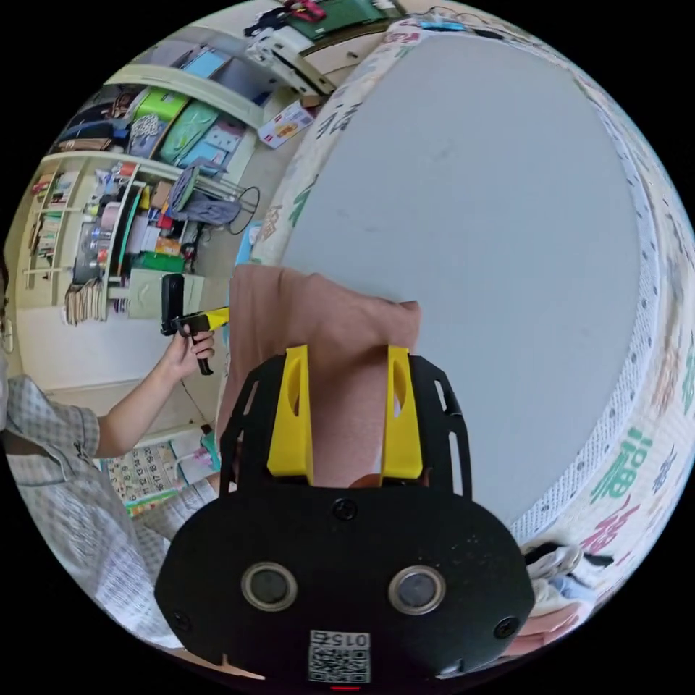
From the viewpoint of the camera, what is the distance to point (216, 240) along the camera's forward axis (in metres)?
1.279

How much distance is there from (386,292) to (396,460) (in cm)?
14.3

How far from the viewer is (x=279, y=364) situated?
0.099m

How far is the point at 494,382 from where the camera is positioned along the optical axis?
0.442 feet

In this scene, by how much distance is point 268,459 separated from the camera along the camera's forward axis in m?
0.061

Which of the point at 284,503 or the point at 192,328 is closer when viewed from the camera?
the point at 284,503

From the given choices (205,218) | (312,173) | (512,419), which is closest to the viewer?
(512,419)

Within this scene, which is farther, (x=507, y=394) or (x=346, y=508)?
(x=507, y=394)

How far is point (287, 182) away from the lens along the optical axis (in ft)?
0.886

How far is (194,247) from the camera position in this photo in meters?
1.479

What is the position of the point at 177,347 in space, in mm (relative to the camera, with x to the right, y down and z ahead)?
(-303, -11, 282)

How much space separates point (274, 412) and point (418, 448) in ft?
0.187

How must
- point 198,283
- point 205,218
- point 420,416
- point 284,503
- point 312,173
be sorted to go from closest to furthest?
point 284,503 → point 420,416 → point 312,173 → point 205,218 → point 198,283

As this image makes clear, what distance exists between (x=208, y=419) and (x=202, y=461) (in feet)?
1.908

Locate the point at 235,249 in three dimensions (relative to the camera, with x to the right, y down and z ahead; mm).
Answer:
(-768, -705, 1140)

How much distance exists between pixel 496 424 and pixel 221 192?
1860 millimetres

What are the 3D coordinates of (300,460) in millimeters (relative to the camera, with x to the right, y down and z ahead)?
(-16, 36, 62)

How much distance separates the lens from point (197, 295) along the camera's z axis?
4.619 feet

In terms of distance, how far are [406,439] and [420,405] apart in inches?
0.69

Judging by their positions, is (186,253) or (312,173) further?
(186,253)

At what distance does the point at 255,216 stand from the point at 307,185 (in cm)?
110.8

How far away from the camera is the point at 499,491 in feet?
0.426

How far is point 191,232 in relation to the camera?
4.633 ft
